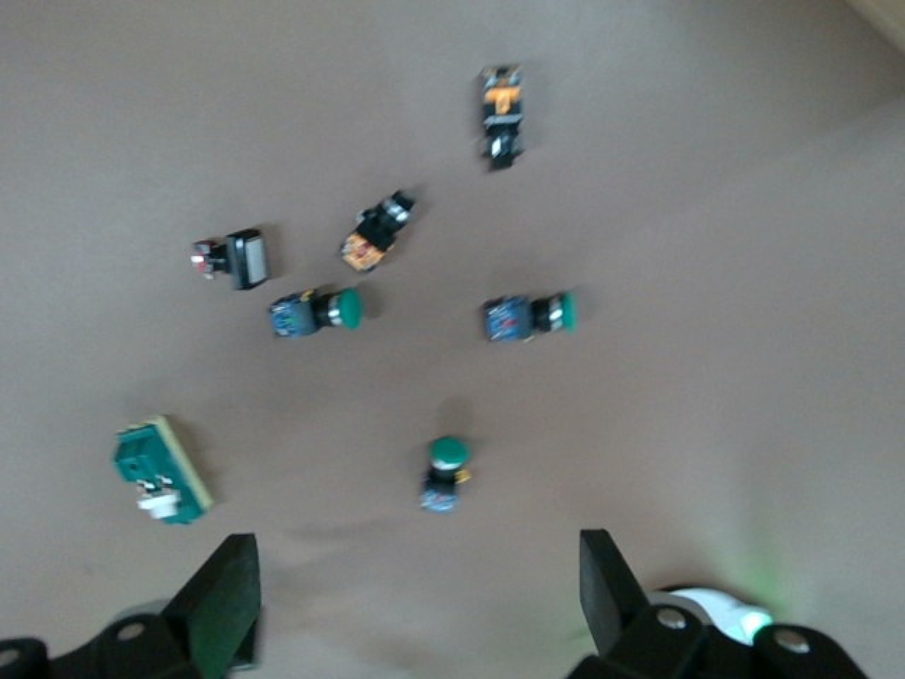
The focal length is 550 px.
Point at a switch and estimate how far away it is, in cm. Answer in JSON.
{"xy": [161, 471], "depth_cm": 56.6}
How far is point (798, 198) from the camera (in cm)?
46.9
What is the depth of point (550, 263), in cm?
50.1
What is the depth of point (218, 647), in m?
0.126
